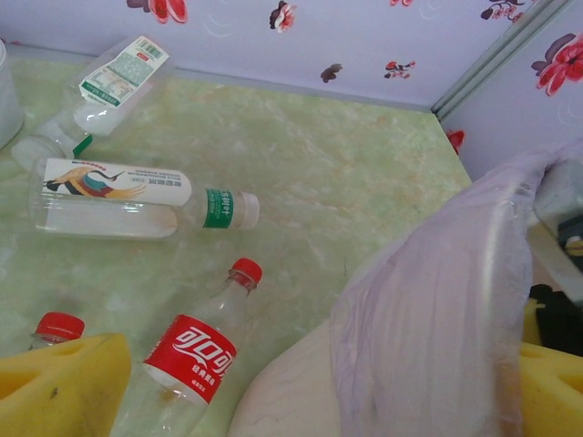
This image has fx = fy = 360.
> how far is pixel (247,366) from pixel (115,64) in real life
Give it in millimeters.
347 mm
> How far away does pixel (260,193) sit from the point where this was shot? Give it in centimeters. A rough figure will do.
46 cm
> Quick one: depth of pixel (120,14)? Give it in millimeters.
435 mm
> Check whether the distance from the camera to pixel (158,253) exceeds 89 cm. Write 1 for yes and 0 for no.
0
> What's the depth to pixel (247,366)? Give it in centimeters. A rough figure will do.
35 cm
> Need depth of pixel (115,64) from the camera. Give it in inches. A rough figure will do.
15 in
